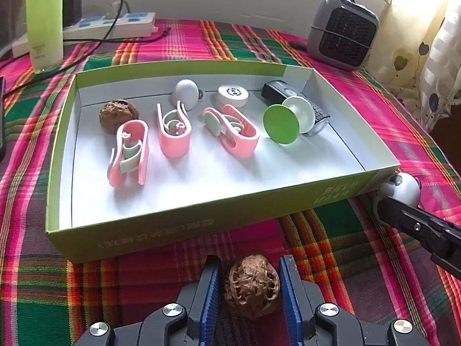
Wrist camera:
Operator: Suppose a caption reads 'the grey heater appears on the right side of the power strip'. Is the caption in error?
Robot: No.
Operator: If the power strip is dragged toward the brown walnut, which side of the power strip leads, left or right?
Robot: Right.
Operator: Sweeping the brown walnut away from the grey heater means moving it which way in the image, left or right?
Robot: Left.
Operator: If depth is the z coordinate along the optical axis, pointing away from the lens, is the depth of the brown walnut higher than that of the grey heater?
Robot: No.
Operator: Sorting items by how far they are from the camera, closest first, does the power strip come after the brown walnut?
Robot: Yes.
